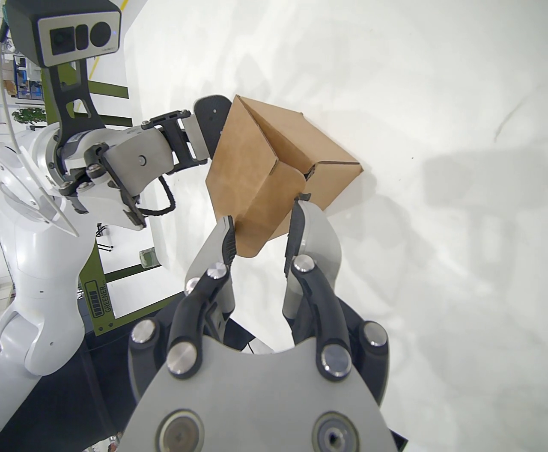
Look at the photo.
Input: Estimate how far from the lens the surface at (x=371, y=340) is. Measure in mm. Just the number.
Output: 62
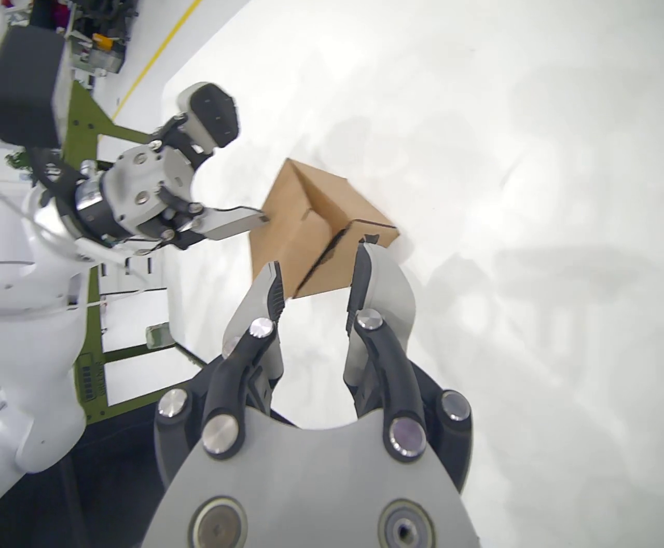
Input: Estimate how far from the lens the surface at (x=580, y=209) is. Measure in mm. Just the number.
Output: 141
